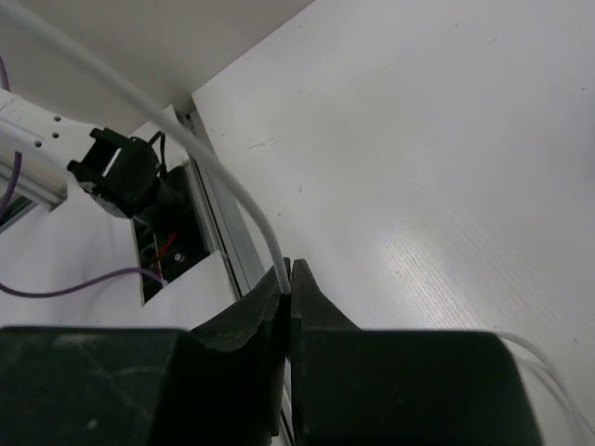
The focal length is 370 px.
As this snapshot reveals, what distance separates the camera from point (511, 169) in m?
0.345

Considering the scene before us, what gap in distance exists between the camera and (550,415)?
0.802ft

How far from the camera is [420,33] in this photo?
0.502m

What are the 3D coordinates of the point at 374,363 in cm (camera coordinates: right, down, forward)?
(0.6, 1.2, 3.1)

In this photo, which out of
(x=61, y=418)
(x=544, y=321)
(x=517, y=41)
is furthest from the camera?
(x=517, y=41)

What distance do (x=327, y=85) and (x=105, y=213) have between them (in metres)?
0.428

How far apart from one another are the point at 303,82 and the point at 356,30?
0.121m

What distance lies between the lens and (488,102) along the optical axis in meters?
0.395

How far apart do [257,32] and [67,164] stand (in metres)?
0.446

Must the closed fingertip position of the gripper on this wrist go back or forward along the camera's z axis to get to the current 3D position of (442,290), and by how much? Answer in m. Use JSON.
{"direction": "forward", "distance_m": 0.168}

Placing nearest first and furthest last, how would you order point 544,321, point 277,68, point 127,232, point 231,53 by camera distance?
1. point 544,321
2. point 127,232
3. point 277,68
4. point 231,53

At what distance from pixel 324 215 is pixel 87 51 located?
1.648 feet

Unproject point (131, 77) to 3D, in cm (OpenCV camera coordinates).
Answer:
(-31.2, -25.5, 64.7)

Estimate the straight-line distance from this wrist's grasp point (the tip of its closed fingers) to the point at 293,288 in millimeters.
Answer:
42

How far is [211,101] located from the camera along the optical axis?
0.657 meters

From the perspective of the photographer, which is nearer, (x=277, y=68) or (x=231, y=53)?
(x=277, y=68)

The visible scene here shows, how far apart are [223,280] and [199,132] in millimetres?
332

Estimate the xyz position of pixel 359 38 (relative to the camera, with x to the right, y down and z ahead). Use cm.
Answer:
(8.3, -28.0, 55.9)

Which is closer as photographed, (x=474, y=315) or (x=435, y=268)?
(x=474, y=315)

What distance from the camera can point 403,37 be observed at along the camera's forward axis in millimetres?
515

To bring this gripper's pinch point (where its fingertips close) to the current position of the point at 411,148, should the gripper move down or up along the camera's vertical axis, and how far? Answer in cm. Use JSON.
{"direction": "up", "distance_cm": 10.0}

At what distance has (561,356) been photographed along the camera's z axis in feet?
0.847

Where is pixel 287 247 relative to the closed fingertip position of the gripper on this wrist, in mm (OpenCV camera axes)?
(-15, 12, 268)

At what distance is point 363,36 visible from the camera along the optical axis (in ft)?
1.827

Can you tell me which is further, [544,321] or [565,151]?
[565,151]

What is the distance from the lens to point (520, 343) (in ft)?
0.878
